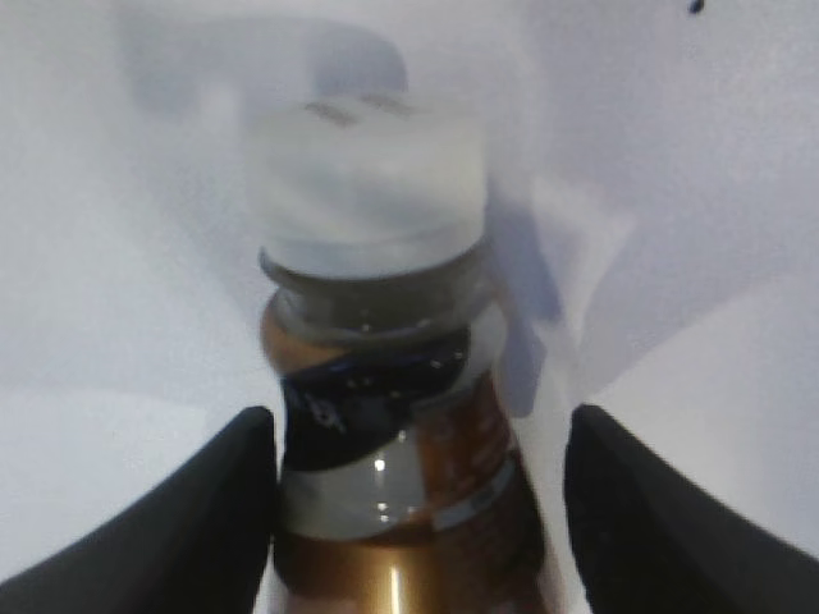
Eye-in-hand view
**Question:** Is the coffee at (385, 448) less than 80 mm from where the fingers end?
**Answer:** yes

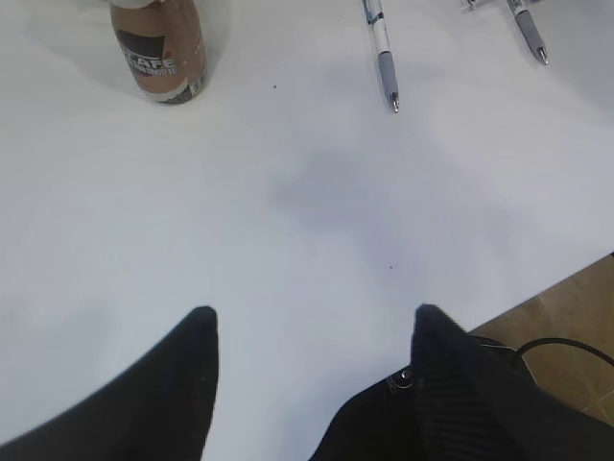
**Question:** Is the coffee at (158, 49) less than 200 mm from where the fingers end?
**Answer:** no

